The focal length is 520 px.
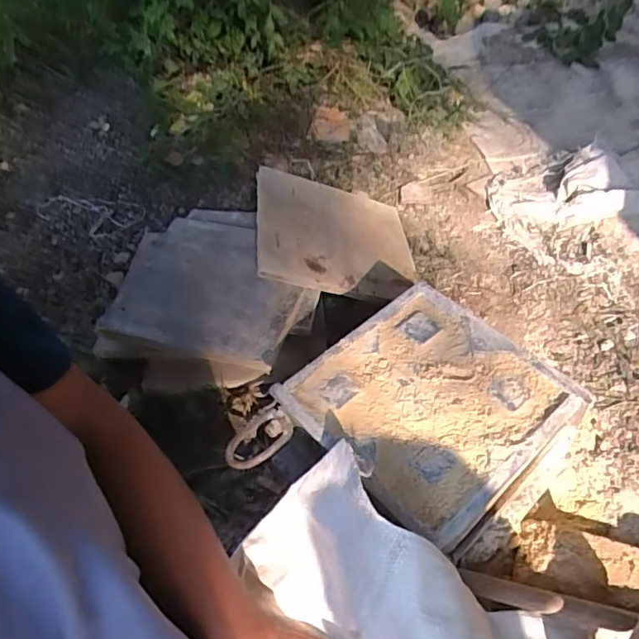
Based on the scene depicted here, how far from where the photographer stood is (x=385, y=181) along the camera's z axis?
98.3 centimetres

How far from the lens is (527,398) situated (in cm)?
50.8

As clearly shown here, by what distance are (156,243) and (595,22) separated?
1.29 m

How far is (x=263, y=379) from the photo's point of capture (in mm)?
701

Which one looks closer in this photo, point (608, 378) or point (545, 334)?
point (608, 378)

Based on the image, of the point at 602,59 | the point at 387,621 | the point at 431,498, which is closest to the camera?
the point at 387,621

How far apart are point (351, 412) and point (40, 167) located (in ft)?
2.85

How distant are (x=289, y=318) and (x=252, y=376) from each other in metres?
0.09

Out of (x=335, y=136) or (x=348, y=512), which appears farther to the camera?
(x=335, y=136)

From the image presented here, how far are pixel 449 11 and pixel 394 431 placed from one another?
1.26 meters

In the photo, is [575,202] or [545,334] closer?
[545,334]

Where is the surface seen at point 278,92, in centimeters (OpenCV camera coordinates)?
(-8.1, -46.3, 110.1)

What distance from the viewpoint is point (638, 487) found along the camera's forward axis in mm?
560

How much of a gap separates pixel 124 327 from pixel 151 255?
15.5 cm

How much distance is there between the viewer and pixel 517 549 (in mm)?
523

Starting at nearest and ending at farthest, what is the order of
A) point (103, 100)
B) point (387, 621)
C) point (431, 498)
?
point (387, 621) → point (431, 498) → point (103, 100)

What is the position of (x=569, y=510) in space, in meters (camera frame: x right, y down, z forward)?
(0.281, 0.214, 0.557)

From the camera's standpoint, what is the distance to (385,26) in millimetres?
1216

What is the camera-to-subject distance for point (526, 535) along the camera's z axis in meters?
0.53

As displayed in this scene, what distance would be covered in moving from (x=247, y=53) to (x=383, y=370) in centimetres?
85.1

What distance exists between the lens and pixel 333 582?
17.42 inches

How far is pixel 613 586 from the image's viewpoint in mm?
477

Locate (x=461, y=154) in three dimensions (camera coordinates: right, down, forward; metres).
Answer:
(0.282, -0.325, 1.030)
